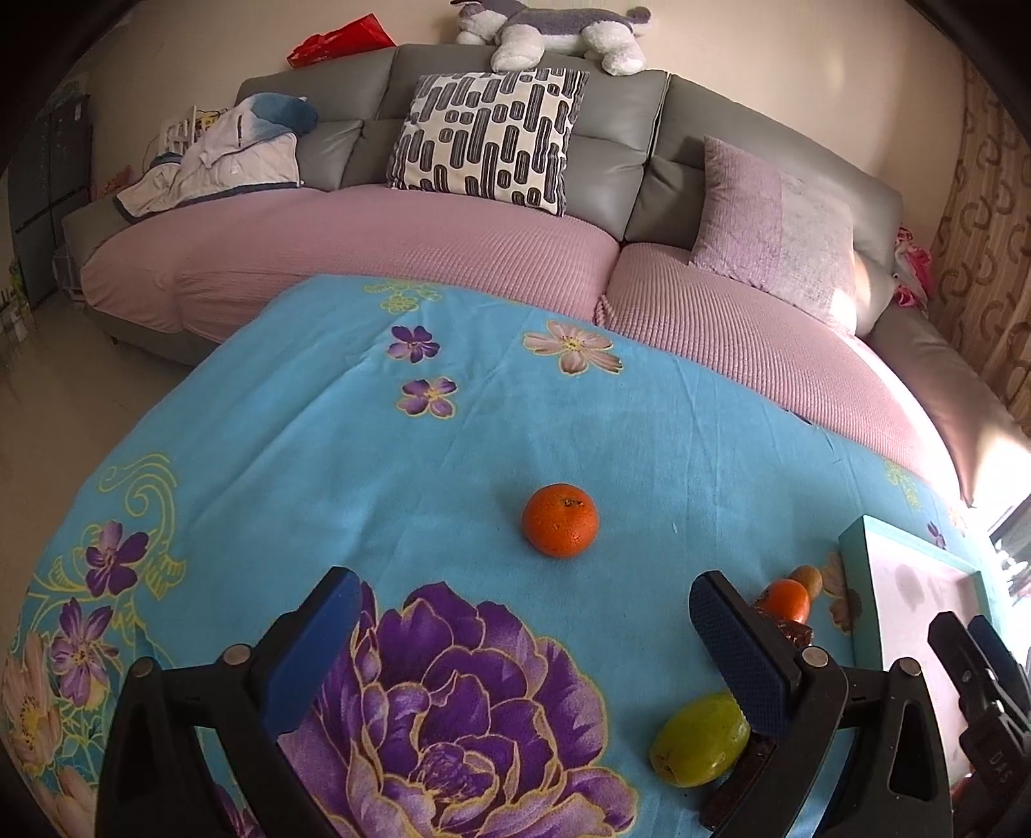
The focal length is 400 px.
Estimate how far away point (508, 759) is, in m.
0.129
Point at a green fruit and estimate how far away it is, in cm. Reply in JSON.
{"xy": [699, 749], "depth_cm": 11.6}
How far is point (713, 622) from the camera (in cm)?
9.0
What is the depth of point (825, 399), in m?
0.399
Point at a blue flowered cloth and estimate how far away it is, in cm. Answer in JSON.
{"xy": [386, 464], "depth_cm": 21.9}
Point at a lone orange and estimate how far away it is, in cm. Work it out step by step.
Pixel: (560, 528)
Edges: (534, 549), (586, 492)
Size in pixels = √((586 - 534)² + (549 - 492)²) = 77 px
Actual size ≈ 3.9 cm
Distance = focal length · actual size / size in pixels = 400 · 3.9 / 77 = 20.3 cm
